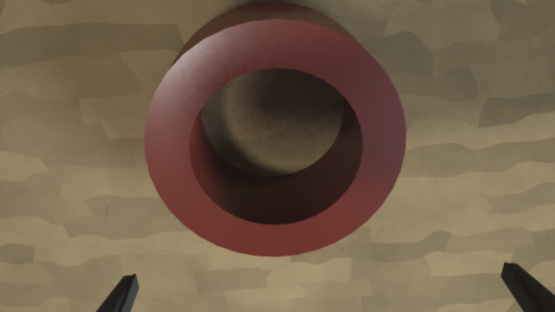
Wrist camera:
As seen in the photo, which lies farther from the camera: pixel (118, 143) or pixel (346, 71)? Looks like pixel (118, 143).
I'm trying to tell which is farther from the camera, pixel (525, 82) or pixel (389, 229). My answer is pixel (389, 229).
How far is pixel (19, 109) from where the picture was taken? 0.233 m or so.
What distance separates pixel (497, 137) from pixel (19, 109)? Looks like 0.258 m.
